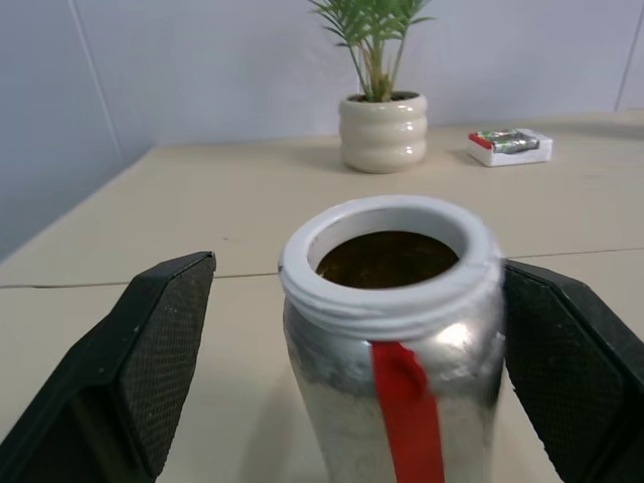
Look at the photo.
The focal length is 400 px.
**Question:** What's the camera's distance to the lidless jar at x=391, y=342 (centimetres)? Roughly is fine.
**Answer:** Around 6 centimetres.

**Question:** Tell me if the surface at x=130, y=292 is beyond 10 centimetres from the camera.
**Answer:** No.

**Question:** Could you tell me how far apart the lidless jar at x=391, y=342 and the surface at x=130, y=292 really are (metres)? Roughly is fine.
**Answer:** Roughly 0.05 metres.

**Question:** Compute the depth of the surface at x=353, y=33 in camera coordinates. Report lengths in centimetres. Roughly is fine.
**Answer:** The surface at x=353, y=33 sits about 44 centimetres away.

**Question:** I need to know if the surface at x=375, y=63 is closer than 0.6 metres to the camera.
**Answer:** Yes.

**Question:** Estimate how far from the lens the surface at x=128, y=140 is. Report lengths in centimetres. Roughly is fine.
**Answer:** Looks like 66 centimetres.

